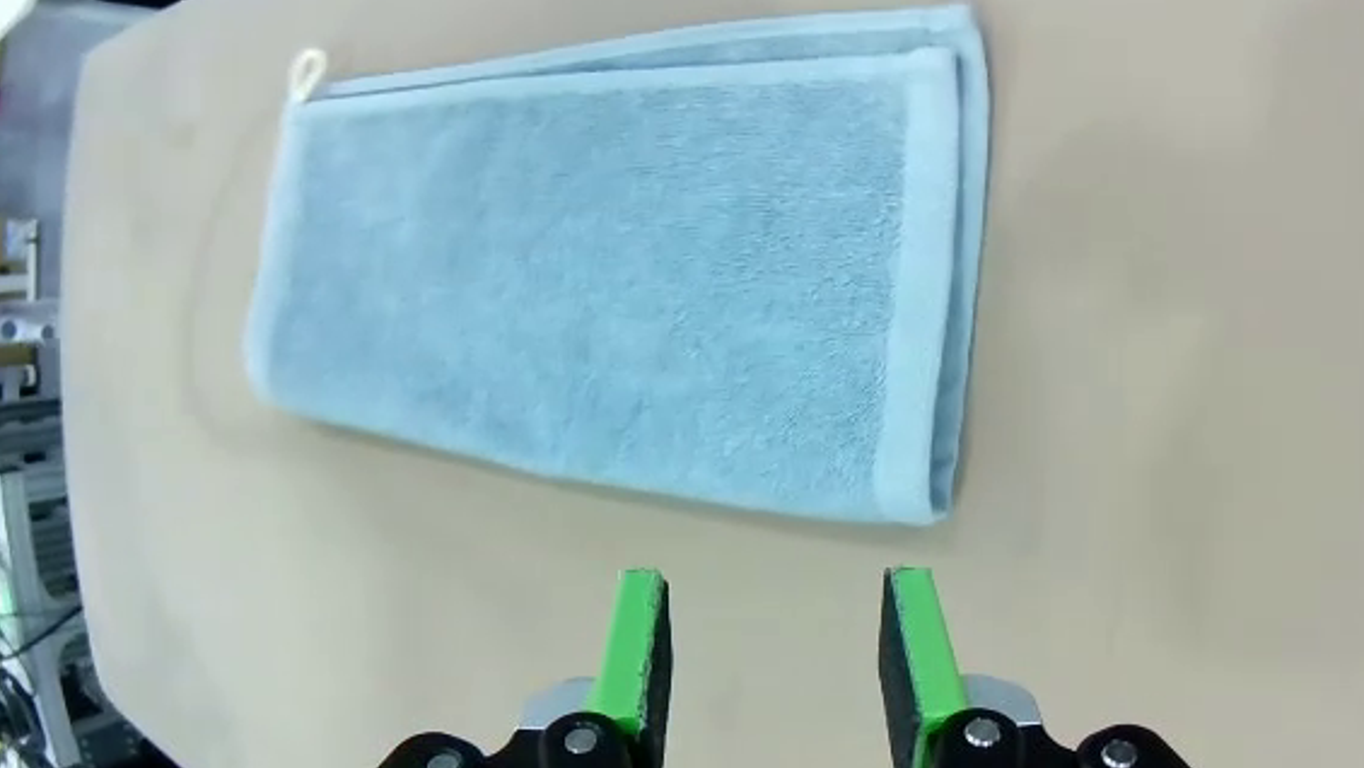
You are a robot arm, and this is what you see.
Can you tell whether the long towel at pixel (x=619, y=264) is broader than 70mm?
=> yes
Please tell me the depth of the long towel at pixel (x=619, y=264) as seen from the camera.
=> I'd estimate 33.4cm.
